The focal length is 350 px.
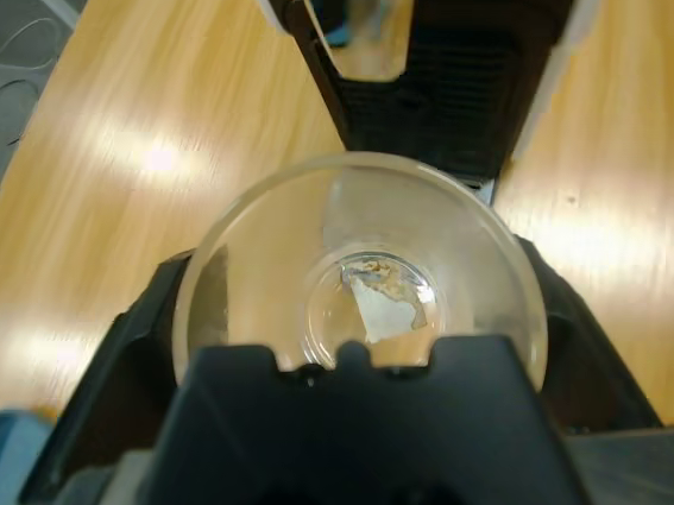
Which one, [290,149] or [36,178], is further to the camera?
[36,178]

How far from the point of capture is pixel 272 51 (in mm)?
279

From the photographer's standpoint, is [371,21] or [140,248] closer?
[371,21]

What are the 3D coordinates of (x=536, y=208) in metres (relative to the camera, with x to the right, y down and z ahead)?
(0.115, -0.025, 0.199)

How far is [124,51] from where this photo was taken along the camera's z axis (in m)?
0.321

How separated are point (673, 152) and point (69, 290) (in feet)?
1.324

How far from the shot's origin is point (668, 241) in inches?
6.98

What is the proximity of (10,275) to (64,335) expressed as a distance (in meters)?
0.082

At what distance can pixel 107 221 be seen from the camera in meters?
0.277

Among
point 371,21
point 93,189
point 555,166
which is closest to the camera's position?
point 371,21

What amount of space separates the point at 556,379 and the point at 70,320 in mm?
307

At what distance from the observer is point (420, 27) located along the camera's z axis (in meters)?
0.107

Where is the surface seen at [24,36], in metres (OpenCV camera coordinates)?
(-1.453, -1.006, 1.677)

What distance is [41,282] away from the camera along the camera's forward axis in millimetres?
278

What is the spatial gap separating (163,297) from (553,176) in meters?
0.210

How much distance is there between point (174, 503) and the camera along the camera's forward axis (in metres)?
0.040

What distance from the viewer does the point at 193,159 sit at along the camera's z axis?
0.272 m
